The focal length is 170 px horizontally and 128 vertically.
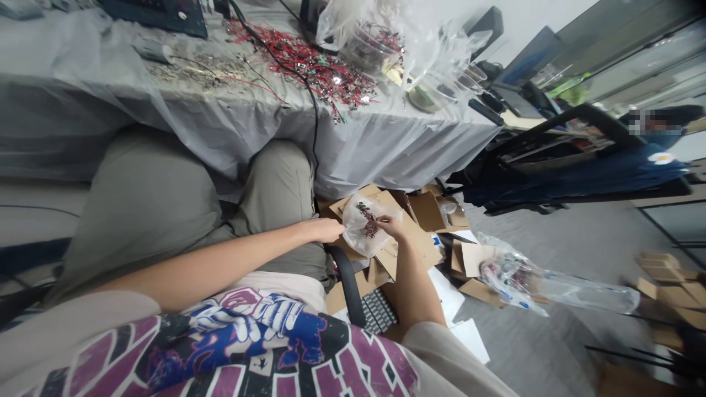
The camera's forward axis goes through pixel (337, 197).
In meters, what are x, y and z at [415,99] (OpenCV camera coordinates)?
(0.203, -0.337, 0.452)

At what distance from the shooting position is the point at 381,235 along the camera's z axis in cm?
72.0

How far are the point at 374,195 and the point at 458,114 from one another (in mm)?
502

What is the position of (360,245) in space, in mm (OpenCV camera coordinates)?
(87, 247, 680)

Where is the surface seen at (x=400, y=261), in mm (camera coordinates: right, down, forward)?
(173, 235, 482)

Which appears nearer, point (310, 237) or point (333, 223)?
point (310, 237)

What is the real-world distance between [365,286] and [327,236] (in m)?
0.610

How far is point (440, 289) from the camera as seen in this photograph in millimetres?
1064

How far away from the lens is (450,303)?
3.450 feet

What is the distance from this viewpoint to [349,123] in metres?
0.376

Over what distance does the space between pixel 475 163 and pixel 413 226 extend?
0.576 metres

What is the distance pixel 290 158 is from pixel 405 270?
1.550 ft

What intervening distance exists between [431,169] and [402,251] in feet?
1.819

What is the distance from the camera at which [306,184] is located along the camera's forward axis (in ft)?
1.509

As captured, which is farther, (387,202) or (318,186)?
(387,202)

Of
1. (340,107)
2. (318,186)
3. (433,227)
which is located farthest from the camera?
(433,227)

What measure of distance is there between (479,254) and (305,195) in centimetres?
135.2

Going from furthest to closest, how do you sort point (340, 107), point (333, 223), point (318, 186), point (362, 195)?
point (362, 195) → point (318, 186) → point (333, 223) → point (340, 107)

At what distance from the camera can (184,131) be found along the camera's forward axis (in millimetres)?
300

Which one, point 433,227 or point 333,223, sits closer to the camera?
point 333,223

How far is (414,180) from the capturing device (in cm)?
88.0

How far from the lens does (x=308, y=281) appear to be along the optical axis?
344 millimetres

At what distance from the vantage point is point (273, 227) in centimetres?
36.1
